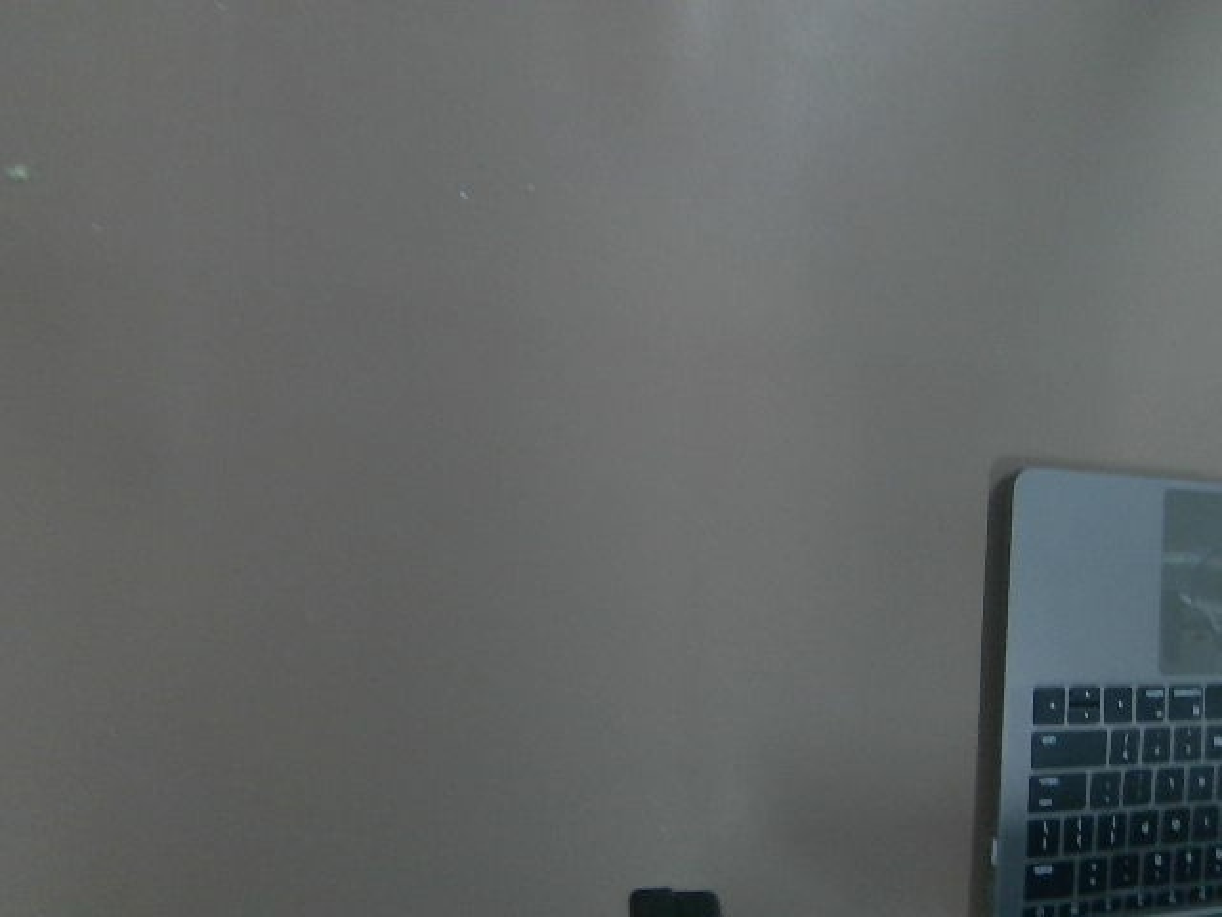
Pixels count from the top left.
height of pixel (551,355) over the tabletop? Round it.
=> 0.00 m.
